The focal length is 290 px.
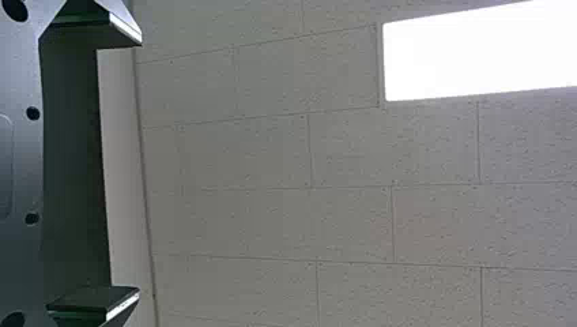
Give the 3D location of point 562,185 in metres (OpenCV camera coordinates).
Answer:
(0.905, 0.067, 0.958)

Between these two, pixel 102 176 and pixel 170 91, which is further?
pixel 170 91

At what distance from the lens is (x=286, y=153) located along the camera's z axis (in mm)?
1188

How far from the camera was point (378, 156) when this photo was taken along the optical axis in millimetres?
1098

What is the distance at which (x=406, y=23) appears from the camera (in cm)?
104.2

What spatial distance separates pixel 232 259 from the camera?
4.205ft

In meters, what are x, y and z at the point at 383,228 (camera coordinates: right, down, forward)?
(0.362, 0.237, 1.113)

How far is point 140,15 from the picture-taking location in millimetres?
1311

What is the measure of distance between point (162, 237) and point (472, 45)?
1472 millimetres

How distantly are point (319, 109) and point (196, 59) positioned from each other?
57.8 centimetres

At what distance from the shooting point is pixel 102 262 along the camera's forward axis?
1097 mm

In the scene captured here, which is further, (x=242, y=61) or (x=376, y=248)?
(x=242, y=61)

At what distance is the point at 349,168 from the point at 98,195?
3.104 feet

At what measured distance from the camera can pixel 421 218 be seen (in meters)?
1.076

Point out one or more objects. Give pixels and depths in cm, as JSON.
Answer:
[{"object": "pale gray tiled ceiling", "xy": [272, 157], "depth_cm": 120.3}, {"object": "bright white rectangular lamp", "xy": [476, 61], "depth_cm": 99.4}]

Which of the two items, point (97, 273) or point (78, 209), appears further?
point (97, 273)

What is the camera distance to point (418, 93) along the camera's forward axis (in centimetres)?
104.9

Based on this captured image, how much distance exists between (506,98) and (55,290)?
160.7cm
